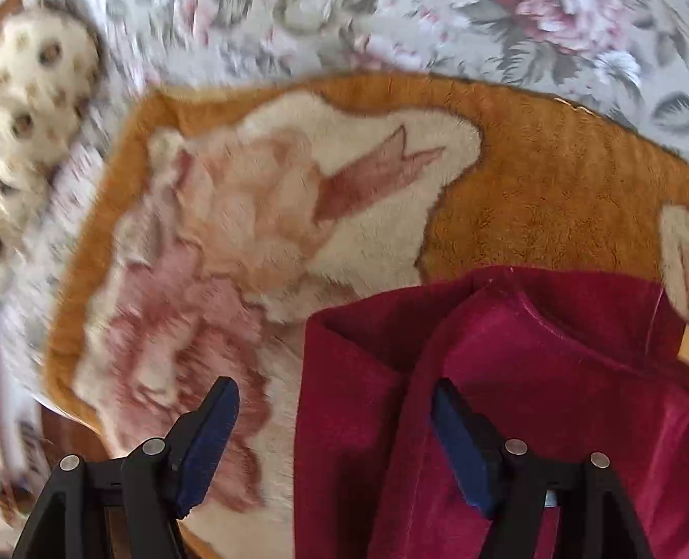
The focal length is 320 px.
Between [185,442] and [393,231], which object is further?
[393,231]

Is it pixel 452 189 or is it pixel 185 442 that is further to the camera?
pixel 452 189

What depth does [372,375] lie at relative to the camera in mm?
128

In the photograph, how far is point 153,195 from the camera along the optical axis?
28.2cm

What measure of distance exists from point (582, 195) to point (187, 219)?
29.5 cm

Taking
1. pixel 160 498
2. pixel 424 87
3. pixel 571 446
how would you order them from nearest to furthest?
pixel 160 498, pixel 571 446, pixel 424 87

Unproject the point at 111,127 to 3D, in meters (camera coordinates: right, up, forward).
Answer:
(-0.305, 0.212, 0.303)

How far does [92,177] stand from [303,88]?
0.30 m

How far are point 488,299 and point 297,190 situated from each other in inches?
5.65

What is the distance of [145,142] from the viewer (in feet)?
1.02

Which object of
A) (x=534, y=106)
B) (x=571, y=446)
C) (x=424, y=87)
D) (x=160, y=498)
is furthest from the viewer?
(x=424, y=87)

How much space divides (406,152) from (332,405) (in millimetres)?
151

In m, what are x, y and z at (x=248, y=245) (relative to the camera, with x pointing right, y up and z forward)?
(-0.067, 0.024, 0.214)

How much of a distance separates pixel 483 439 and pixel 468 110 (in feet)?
0.62

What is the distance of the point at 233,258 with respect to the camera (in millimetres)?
217

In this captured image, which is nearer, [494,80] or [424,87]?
[494,80]

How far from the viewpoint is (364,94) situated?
20.2cm

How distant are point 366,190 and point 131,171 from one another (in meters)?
0.31

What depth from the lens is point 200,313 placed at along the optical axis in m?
0.22

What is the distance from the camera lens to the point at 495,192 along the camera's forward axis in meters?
0.16

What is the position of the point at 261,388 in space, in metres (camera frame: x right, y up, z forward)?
(-0.052, -0.068, 0.185)

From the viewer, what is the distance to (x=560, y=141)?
14.6 centimetres

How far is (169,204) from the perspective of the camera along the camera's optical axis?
0.27m
